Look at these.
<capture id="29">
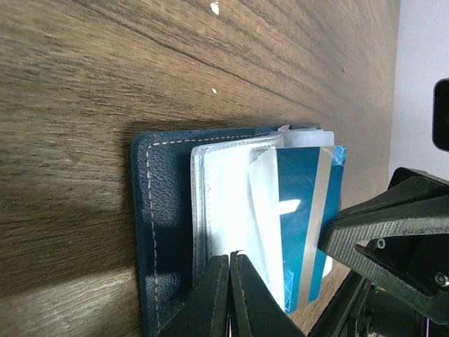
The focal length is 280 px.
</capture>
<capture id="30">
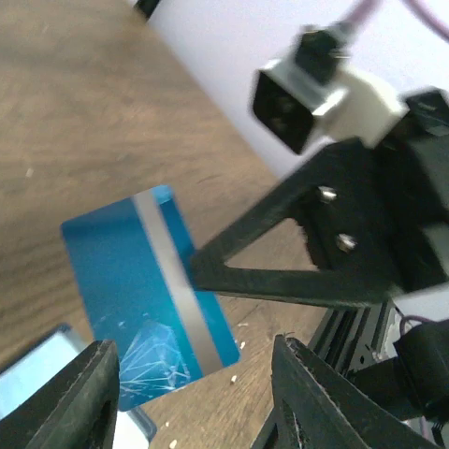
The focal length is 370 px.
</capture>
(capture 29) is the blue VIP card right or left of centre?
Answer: right
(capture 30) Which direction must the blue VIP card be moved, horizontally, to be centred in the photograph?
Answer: right
